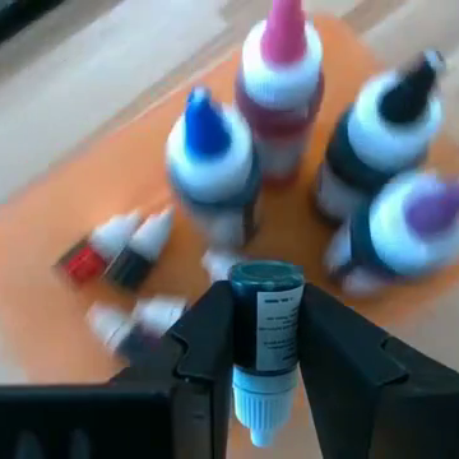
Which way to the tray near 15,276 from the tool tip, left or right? Confirmed: left.
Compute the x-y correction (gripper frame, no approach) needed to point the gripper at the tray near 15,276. Go 13.1 cm left and 4.4 cm down.
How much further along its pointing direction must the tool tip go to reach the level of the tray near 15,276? 10.8 cm in the pointing direction.
